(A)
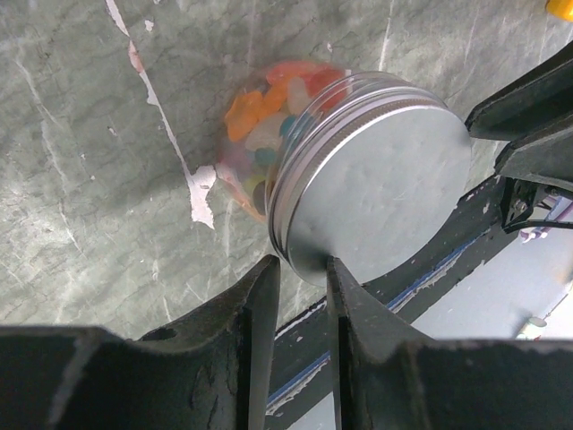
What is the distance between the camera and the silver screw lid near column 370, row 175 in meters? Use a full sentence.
The estimated depth of the silver screw lid near column 370, row 175 from the camera is 0.126 m.
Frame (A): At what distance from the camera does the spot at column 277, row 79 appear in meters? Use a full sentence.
The range from the camera to the spot at column 277, row 79 is 0.157 m.
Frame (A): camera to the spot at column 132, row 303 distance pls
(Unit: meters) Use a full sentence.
Relative to the camera, the spot at column 132, row 303 sits at a depth of 0.188 m.
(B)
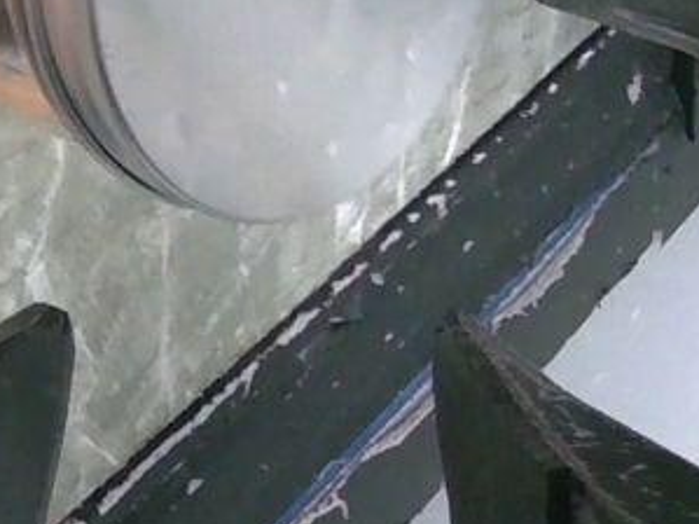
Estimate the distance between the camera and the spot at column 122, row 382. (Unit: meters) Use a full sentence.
By my estimate, the spot at column 122, row 382 is 0.240 m from the camera.
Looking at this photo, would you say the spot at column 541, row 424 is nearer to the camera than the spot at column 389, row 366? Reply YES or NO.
YES
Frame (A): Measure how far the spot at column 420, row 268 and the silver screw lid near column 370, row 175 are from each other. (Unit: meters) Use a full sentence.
Going straight from the spot at column 420, row 268 to the silver screw lid near column 370, row 175 covers 0.235 m.
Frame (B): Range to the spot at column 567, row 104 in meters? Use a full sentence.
The camera is separated from the spot at column 567, row 104 by 0.346 m.
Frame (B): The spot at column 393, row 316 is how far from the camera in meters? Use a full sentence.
The distance between the lens and the spot at column 393, row 316 is 0.314 m.
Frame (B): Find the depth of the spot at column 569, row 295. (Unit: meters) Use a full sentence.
The distance between the lens and the spot at column 569, row 295 is 0.389 m.
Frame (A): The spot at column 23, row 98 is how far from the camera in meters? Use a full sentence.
Looking through the camera, the spot at column 23, row 98 is about 0.129 m away.
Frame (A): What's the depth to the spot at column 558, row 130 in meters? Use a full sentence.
By my estimate, the spot at column 558, row 130 is 0.127 m from the camera.
